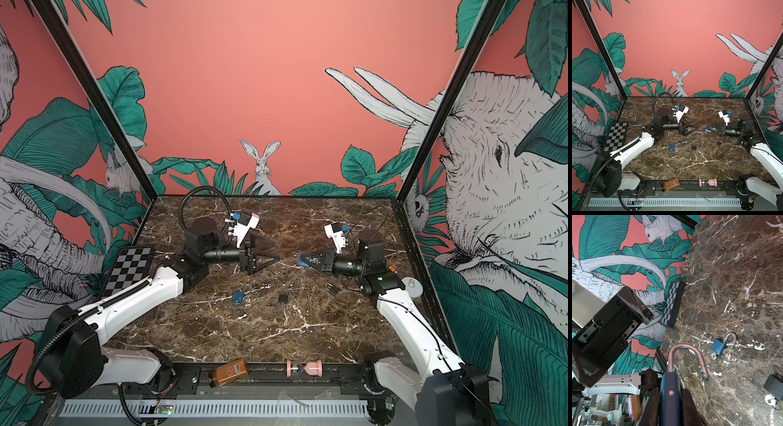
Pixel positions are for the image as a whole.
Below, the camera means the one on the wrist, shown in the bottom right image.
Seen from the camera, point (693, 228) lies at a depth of 792 mm.
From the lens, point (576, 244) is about 589 mm away.
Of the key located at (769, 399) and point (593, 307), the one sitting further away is the key located at (769, 399).
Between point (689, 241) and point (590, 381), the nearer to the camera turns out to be point (590, 381).
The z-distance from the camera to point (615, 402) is 1291 mm.
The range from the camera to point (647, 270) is 741 mm.
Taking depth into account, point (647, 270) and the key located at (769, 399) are 716 mm apart.
